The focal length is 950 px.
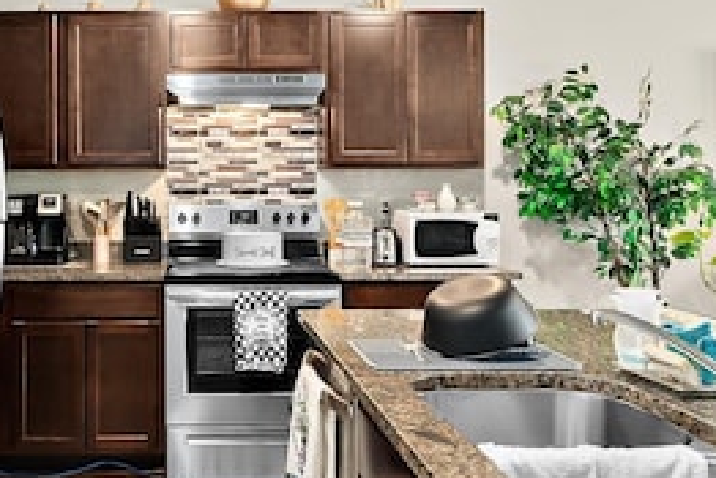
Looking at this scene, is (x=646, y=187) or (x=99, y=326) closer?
(x=99, y=326)

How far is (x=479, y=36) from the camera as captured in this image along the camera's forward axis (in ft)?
15.7

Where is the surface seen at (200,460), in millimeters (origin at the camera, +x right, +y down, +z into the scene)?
(-709, 984, 4230)

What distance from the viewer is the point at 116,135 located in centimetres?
454

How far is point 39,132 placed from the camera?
444 centimetres

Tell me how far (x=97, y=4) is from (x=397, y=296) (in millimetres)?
2086

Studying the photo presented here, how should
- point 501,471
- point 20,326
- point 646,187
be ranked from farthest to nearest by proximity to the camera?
point 646,187 > point 20,326 > point 501,471

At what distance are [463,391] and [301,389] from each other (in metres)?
0.57

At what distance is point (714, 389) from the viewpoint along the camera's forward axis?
186cm

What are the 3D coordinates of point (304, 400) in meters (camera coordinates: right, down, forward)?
(-0.14, 0.40, 2.40)

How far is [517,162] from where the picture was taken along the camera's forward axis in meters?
5.25

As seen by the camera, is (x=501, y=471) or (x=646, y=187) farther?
(x=646, y=187)

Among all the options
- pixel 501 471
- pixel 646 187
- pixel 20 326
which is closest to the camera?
pixel 501 471

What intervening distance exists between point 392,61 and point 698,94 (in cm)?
180

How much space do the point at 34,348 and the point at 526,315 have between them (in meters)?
2.72

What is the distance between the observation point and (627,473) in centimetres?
158

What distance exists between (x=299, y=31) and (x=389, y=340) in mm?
2522

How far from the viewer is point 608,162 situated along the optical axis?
497cm

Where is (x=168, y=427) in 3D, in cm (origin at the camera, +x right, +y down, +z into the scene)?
(-86, 84, 423)

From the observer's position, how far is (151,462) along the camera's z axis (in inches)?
172

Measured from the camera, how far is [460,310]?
220 cm

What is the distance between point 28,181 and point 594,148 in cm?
292
